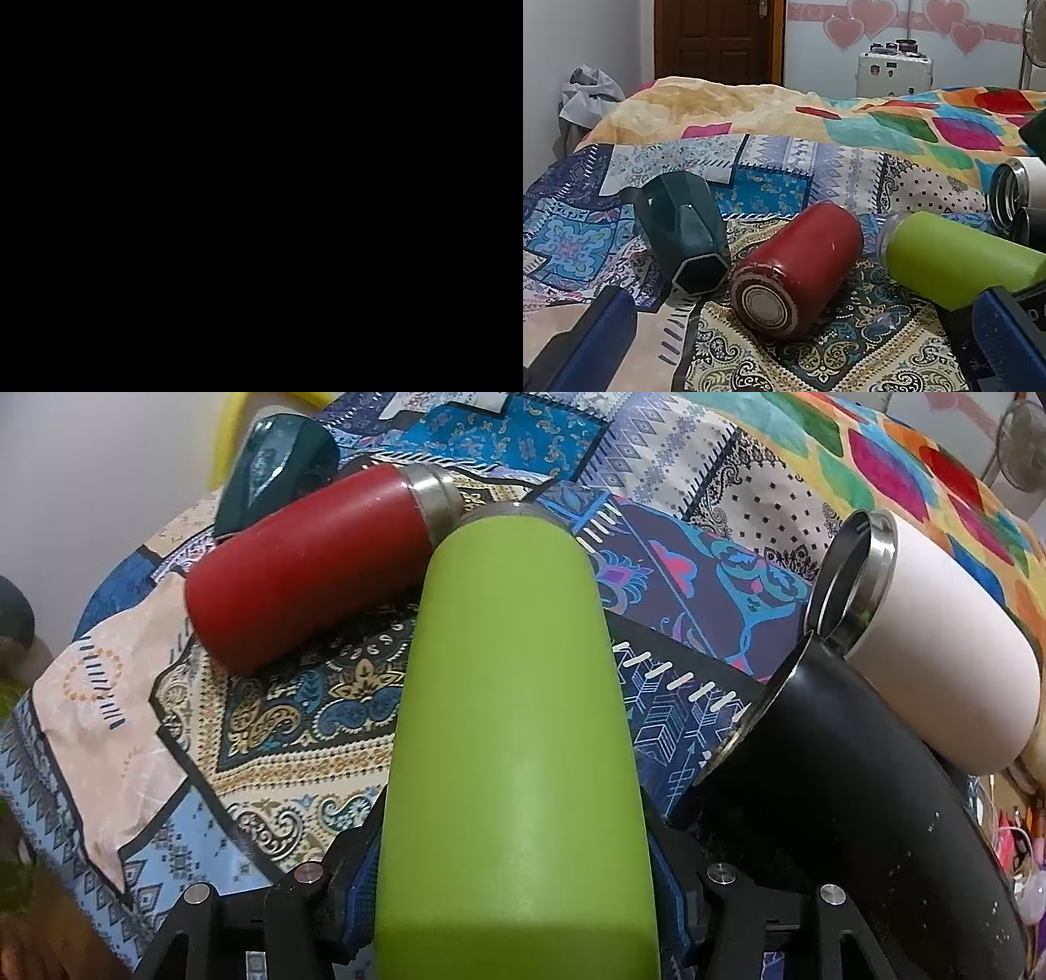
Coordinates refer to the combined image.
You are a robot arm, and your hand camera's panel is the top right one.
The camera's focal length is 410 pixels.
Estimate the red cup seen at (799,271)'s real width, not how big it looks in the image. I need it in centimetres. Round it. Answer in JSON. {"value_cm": 6}
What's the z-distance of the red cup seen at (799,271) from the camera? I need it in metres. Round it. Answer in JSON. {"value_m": 0.24}
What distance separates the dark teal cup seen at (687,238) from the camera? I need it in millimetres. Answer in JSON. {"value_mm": 280}
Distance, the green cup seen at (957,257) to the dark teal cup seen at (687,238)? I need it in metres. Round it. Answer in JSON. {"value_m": 0.19}
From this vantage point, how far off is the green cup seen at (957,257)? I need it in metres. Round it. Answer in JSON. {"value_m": 0.26}
